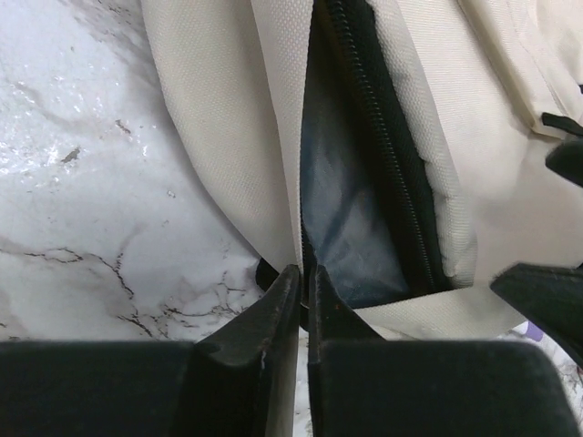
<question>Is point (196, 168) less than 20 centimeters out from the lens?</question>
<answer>yes</answer>
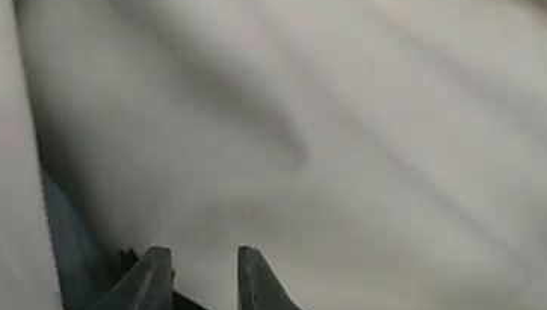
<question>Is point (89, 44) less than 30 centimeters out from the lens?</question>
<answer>yes</answer>
